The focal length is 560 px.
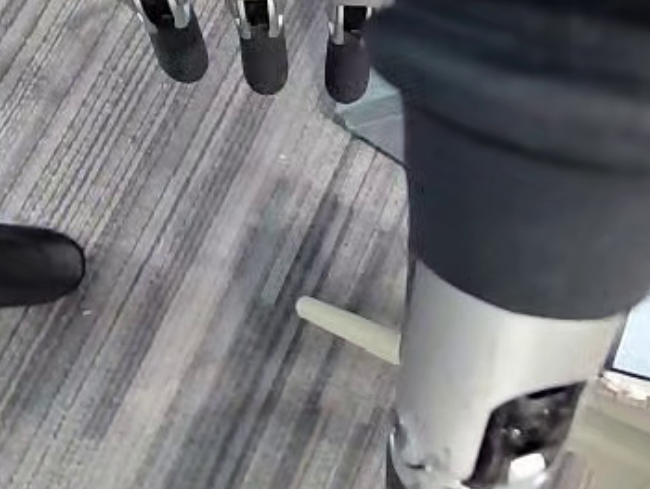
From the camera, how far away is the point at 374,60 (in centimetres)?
6.2

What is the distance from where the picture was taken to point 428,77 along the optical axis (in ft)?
0.139

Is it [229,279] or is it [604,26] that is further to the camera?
[229,279]

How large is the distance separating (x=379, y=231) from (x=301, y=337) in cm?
14.3

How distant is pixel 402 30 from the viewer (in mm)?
59

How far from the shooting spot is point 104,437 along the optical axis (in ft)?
1.665

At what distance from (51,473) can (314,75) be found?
444mm

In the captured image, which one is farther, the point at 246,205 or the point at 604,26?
the point at 246,205

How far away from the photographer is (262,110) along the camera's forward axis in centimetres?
55.1

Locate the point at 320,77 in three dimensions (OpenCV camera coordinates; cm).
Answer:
(-0.5, -17.5, 57.5)

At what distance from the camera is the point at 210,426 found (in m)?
0.545

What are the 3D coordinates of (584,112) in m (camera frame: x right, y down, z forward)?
(0.018, -0.009, 0.039)

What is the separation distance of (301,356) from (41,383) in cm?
23.9

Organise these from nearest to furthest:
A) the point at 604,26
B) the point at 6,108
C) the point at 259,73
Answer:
the point at 604,26 → the point at 259,73 → the point at 6,108

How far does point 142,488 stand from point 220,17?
1.463 ft

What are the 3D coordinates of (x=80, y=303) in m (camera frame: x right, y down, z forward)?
(-0.216, 0.052, 0.494)

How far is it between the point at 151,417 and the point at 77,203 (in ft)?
0.676

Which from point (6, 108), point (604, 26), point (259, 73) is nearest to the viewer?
point (604, 26)

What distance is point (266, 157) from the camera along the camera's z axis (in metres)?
0.555

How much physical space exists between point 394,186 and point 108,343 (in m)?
0.333

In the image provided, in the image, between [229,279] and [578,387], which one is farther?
[229,279]

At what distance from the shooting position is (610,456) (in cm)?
25.8

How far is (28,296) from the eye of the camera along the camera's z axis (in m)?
0.453
